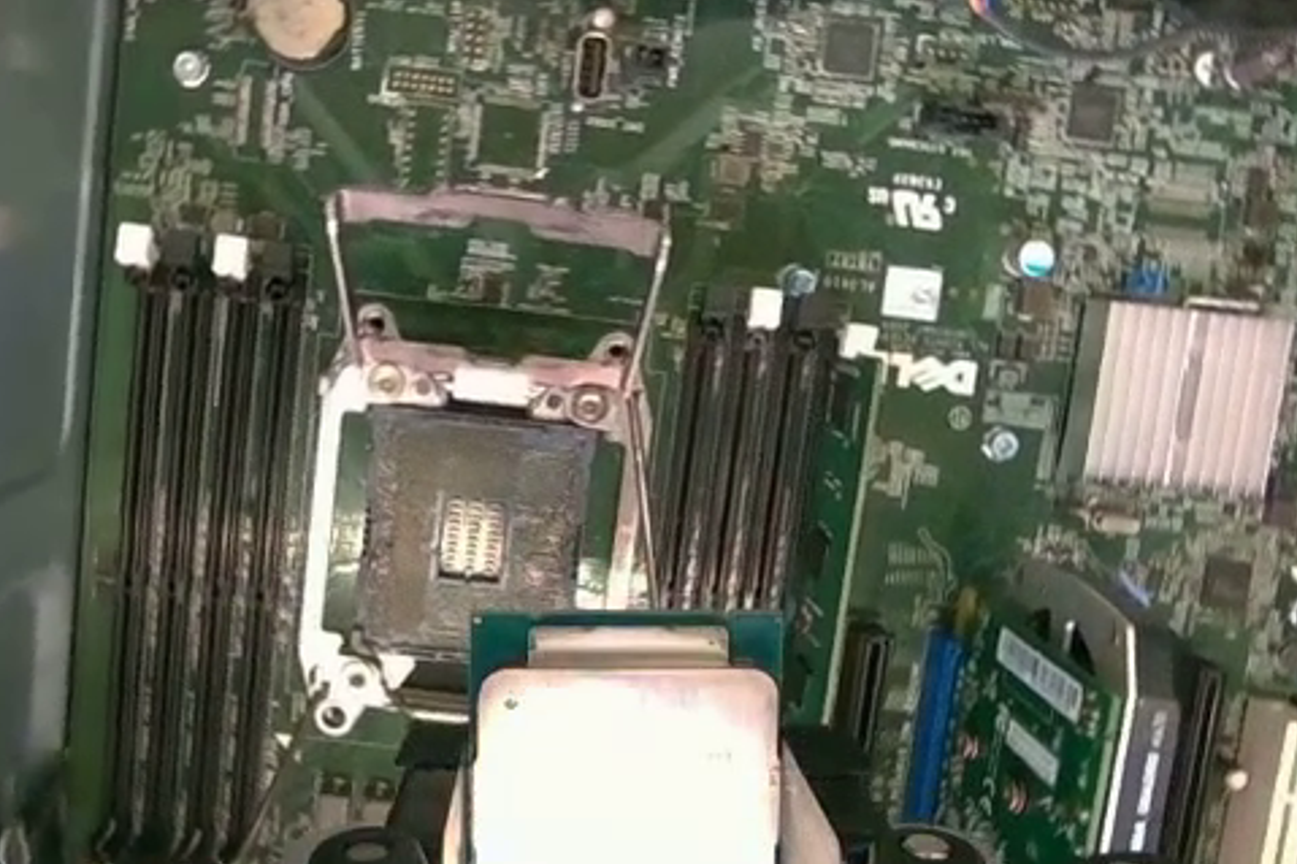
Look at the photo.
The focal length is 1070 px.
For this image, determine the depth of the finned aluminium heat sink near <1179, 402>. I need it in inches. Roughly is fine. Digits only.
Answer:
10
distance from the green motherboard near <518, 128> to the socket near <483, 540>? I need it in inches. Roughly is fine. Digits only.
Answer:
4
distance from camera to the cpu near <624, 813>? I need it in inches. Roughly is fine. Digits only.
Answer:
6
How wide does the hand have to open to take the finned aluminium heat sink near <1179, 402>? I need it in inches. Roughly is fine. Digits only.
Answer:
2
